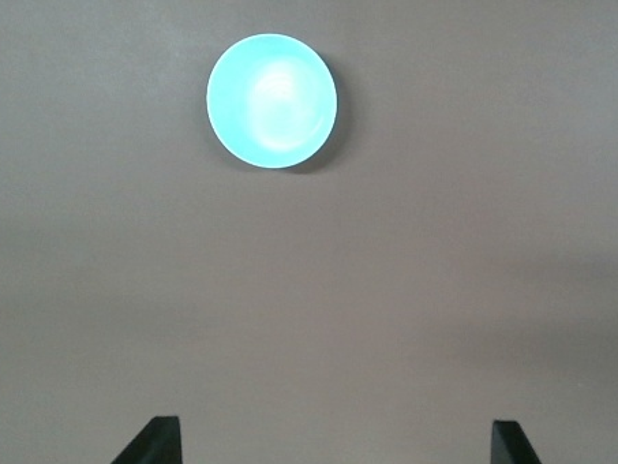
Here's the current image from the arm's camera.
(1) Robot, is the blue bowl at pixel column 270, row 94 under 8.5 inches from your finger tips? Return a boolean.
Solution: False
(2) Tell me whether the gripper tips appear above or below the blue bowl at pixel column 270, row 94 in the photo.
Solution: Below
